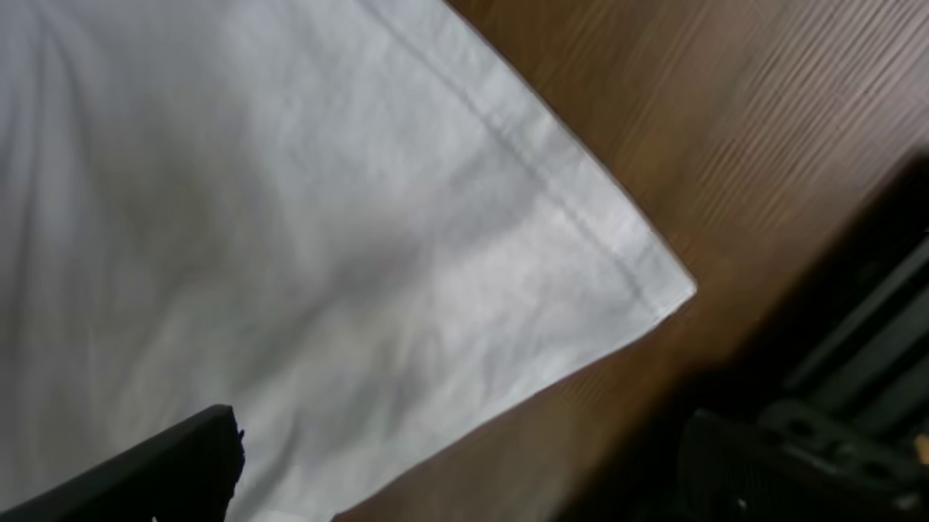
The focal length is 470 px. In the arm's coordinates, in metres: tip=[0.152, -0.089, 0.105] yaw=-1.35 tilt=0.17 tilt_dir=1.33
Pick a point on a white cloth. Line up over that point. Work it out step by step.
White cloth: pixel (324, 244)
Going straight down, the gripper lands at: (502, 249)
Error right in the picture: about -0.080 m
Error up in the picture: about -0.003 m
Picture right, in the arm's axes = (cos(yaw), sin(yaw)) = (cos(-1.35), sin(-1.35)) = (0.219, -0.976)
Picture up, in the arm's axes = (-sin(yaw), cos(yaw)) = (0.976, 0.219)
Move = error right * picture right + error up * picture up = -0.080 * (0.219, -0.976) + (-0.003) * (0.976, 0.219) = (-0.020, 0.077) m
New position = tip + move = (0.152, -0.089) + (-0.020, 0.077) = (0.132, -0.012) m
Length of the move = sqrt((-0.020)^2 + 0.077^2) = 0.080 m
Lined up before the move (within 0.02 m)? 0.080 >= 0.02, so no
